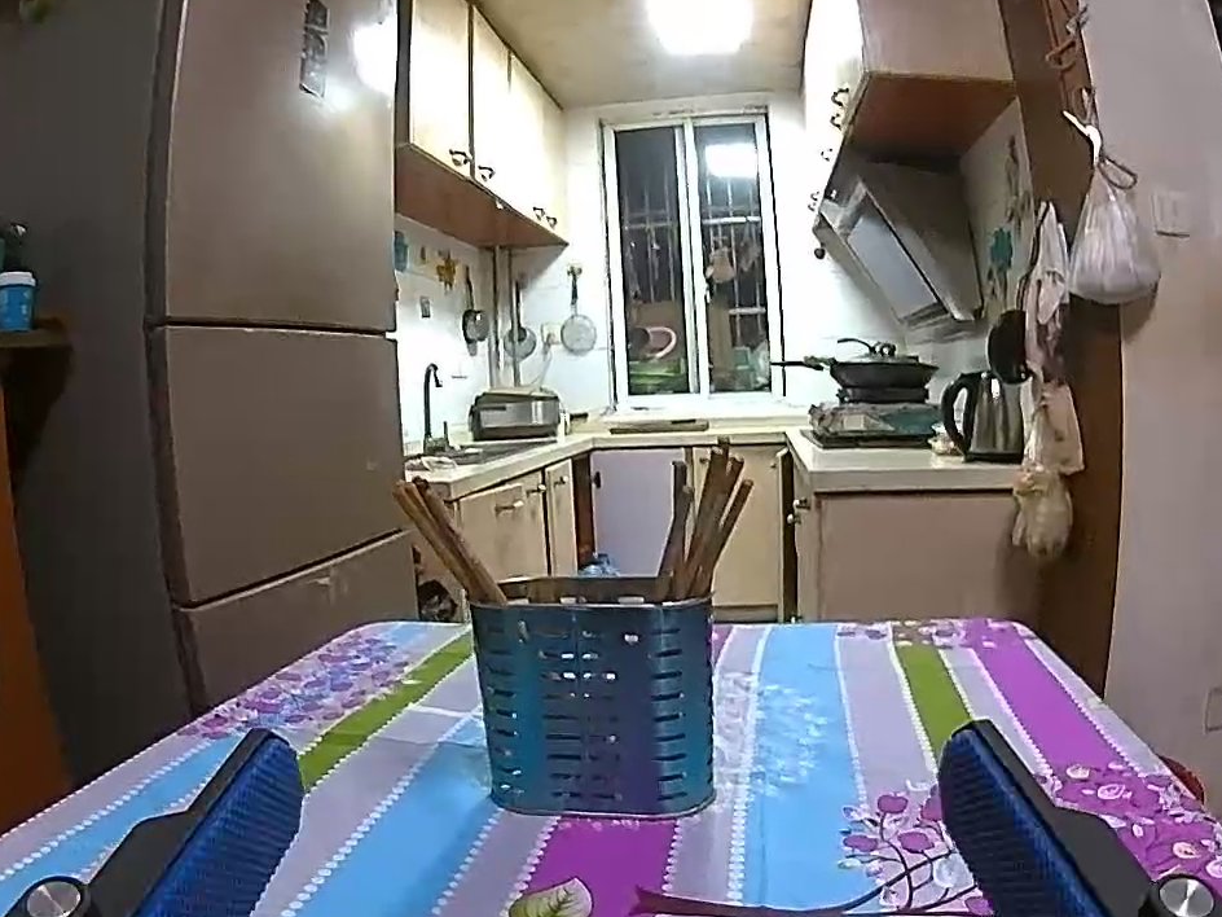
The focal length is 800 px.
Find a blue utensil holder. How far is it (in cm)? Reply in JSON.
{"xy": [594, 676], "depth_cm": 45.7}
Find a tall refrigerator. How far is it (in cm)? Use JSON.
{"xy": [184, 132], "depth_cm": 80.5}
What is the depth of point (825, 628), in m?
0.821
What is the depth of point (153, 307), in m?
0.821
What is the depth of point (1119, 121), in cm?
114.4
